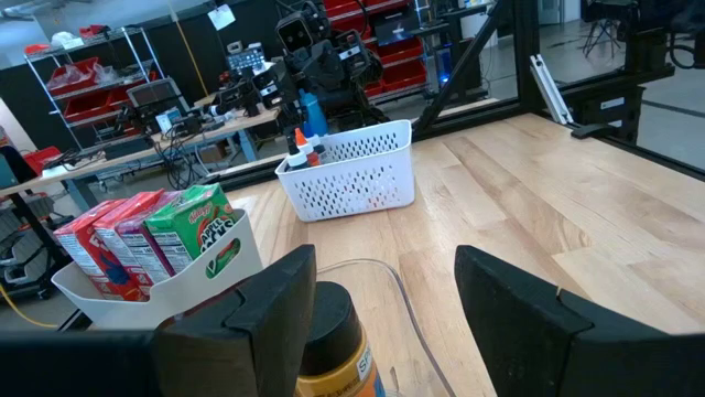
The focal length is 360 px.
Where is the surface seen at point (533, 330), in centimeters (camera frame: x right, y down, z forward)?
(3.4, 2.5, 6.8)

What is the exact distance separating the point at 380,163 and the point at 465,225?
0.439ft

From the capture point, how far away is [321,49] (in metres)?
0.513

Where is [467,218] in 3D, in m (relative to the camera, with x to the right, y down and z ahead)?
(0.137, 0.021, 0.436)

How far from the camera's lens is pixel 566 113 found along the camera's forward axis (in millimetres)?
630

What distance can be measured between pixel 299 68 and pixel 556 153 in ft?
1.355

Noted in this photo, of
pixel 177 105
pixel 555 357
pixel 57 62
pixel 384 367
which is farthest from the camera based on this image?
pixel 57 62

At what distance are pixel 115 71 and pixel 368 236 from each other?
18.028 feet

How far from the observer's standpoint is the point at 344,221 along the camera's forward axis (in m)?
0.516

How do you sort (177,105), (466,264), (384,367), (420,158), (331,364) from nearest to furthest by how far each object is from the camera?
(466,264)
(331,364)
(384,367)
(420,158)
(177,105)

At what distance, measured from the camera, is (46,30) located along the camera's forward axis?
14.376ft

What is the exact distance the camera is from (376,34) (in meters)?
4.587

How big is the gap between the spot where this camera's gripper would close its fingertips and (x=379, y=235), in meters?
0.346

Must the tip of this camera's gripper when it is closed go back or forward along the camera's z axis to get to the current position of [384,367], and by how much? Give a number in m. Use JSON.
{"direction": "forward", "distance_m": 0.169}

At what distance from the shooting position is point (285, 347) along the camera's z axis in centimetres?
7.8

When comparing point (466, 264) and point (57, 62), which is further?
point (57, 62)

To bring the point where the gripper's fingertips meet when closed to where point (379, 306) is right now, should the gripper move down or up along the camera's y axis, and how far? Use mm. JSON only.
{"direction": "down", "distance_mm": 80}

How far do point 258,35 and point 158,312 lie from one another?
5004mm

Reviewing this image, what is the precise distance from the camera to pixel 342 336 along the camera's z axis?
0.563 ft

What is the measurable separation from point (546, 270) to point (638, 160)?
0.258m

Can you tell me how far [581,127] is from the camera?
22.93 inches

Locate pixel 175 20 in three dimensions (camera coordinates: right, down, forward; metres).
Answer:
(-2.264, -2.286, 4.456)

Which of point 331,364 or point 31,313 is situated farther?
point 31,313

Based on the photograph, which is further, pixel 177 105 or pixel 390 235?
pixel 177 105

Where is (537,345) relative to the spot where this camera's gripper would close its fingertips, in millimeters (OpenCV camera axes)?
(24, 8, -43)

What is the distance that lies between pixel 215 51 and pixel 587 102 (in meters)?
4.903

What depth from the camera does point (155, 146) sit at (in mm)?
2069
